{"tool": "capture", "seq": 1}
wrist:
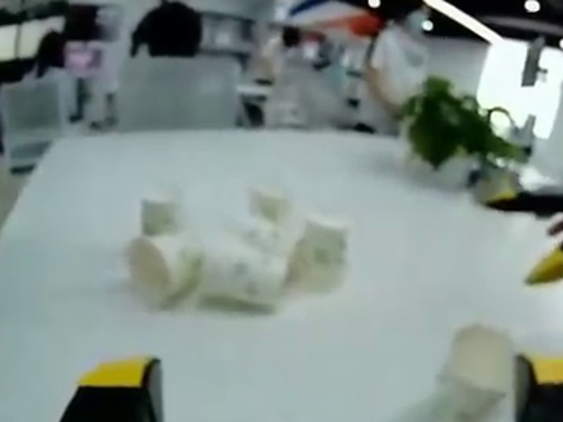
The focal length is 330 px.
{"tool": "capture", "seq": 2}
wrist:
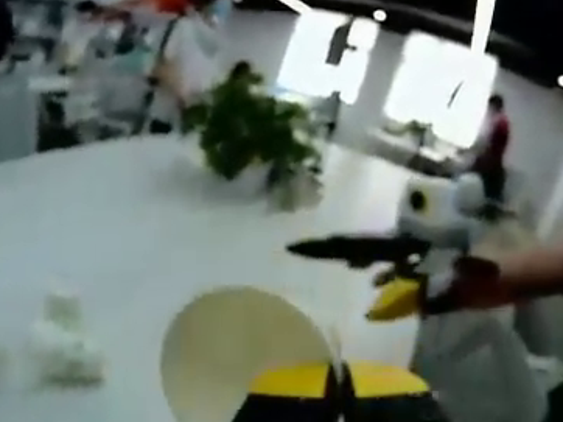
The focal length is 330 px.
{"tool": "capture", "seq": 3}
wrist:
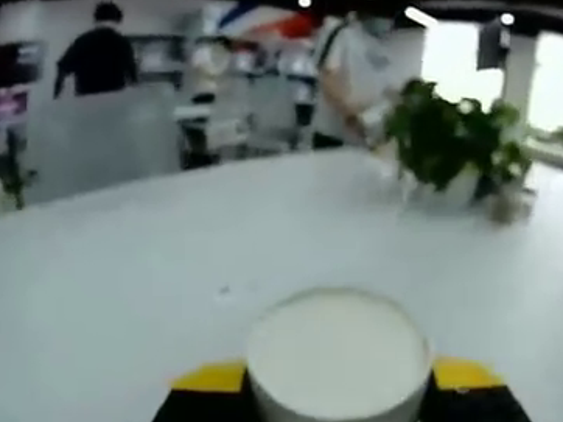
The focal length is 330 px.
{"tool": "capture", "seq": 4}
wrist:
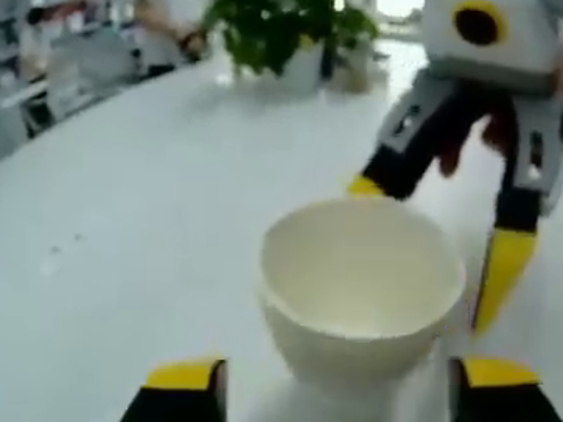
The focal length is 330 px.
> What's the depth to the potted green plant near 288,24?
The depth of the potted green plant near 288,24 is 57.5 cm.
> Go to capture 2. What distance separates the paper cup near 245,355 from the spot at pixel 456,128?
The direct distance between the paper cup near 245,355 and the spot at pixel 456,128 works out to 514.5 cm.
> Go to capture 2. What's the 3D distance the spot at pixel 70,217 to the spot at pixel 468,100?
The distance from the spot at pixel 70,217 to the spot at pixel 468,100 is 510.4 cm.
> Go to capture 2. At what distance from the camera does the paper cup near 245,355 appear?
The distance from the camera to the paper cup near 245,355 comes out to 10.6 cm.
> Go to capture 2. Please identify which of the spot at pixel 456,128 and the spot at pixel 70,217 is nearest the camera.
When the spot at pixel 456,128 and the spot at pixel 70,217 are compared by distance to the camera, the closer is the spot at pixel 70,217.
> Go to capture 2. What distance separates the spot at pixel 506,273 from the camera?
The depth of the spot at pixel 506,273 is 29.2 cm.
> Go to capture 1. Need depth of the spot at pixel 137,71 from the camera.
Relative to the camera, the spot at pixel 137,71 sits at a depth of 98.4 cm.
